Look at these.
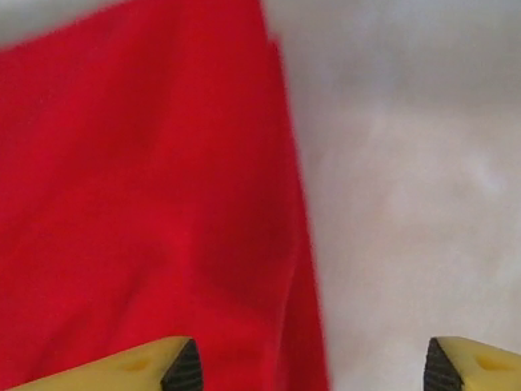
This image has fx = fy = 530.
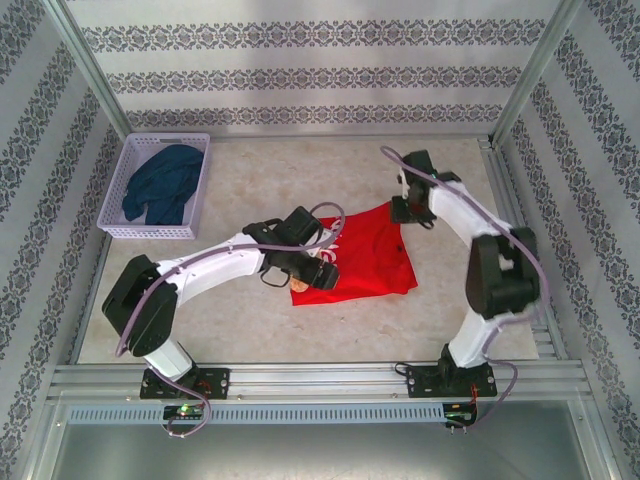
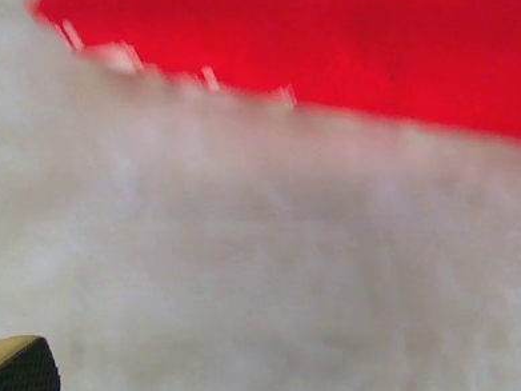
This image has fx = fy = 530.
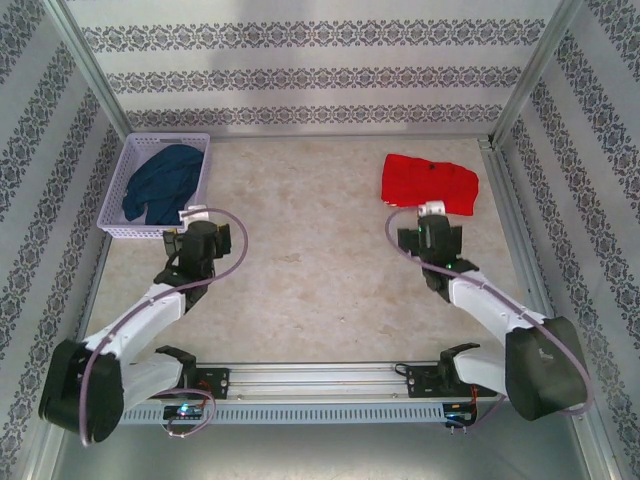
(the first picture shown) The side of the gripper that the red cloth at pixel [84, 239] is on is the left.
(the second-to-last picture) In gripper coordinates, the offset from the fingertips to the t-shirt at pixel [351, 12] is 1.8 cm right, 3.2 cm up and 16.8 cm forward.
